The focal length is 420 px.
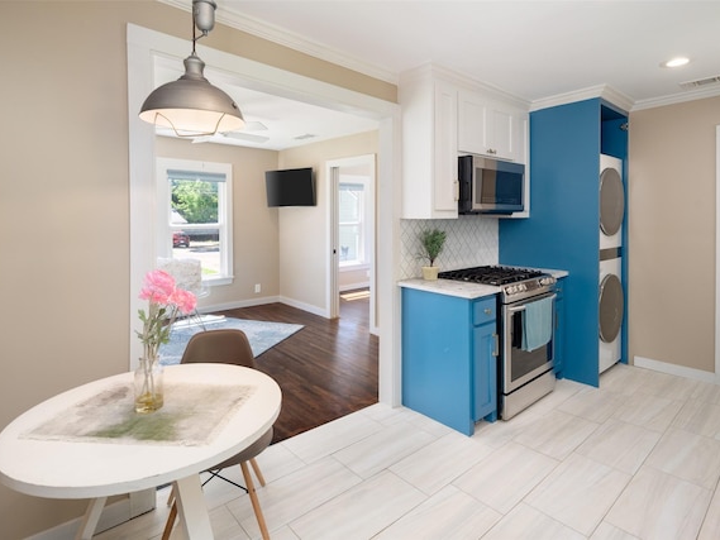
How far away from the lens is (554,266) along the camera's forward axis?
3613 millimetres

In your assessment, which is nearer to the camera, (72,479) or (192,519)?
(72,479)

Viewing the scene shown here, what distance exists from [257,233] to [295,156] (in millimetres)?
1376

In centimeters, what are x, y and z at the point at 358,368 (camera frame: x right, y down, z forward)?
(-1, 96, 404)

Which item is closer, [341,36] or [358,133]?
[341,36]

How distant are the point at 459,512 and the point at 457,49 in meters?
2.62

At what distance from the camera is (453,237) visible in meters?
3.59

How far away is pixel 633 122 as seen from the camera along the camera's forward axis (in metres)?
3.72

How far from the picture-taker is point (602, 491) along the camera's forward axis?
2123 mm

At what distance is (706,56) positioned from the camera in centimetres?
263

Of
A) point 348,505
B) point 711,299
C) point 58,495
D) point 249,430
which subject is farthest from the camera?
point 711,299

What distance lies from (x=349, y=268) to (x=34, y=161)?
6723mm

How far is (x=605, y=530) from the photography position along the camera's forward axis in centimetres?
185

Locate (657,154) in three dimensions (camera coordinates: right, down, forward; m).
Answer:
(2.64, -1.02, 3.61)

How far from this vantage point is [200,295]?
5.39m

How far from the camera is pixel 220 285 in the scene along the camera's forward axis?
6.42 metres

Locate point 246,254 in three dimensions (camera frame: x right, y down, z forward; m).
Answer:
(-1.80, -0.24, 6.65)

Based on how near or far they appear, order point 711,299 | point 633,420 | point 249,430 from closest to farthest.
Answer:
point 249,430 < point 633,420 < point 711,299

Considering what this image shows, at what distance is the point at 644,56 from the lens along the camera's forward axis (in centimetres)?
264

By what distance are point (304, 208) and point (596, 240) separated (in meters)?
4.22

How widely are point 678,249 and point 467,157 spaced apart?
2170 millimetres

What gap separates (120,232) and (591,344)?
11.4 ft

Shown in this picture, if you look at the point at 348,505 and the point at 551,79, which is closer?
the point at 348,505
